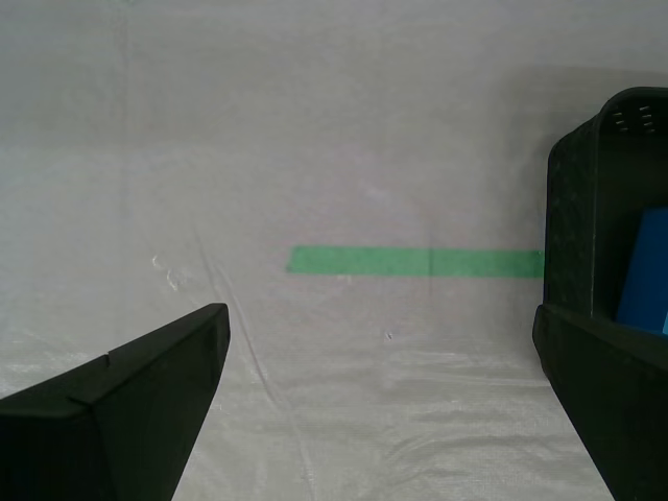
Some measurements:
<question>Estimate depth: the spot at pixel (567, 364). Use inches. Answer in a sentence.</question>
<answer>Along the camera's viewing axis, the spot at pixel (567, 364) is 3.6 inches out.</answer>
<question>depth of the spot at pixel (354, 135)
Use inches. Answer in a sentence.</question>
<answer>Along the camera's viewing axis, the spot at pixel (354, 135) is 10.8 inches out.</answer>
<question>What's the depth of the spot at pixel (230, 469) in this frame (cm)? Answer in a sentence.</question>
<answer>Relative to the camera, the spot at pixel (230, 469) sits at a depth of 27.1 centimeters.</answer>
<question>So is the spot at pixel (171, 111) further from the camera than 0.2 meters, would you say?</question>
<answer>yes</answer>
